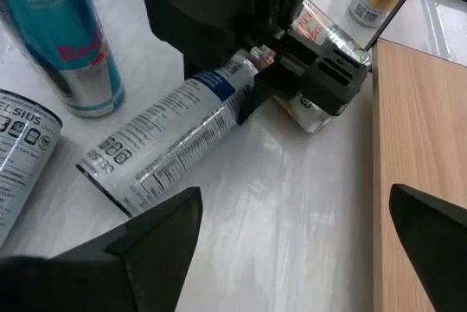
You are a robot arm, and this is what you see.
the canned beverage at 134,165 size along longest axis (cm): 15.6
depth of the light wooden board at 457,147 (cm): 27.9
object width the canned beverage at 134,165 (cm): 5.1
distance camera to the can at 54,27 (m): 0.163
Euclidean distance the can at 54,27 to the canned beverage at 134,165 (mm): 93
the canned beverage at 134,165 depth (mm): 189
